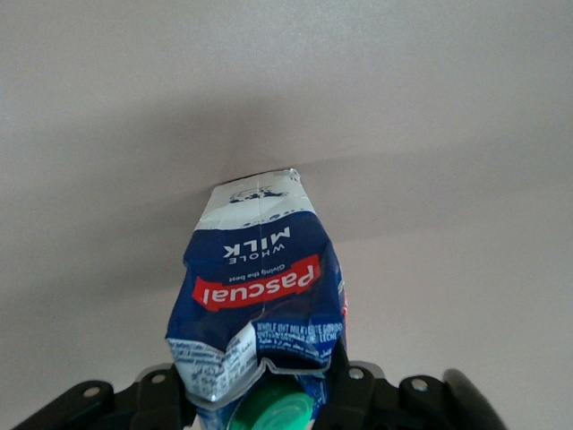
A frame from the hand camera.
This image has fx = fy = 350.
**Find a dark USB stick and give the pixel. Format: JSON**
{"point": null}

**Please tell me the depth of the milk as seen from the camera. In m, please. Format: JSON**
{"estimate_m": 0.142}

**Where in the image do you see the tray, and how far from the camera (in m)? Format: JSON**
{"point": null, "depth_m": null}

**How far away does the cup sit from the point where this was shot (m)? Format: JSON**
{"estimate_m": null}

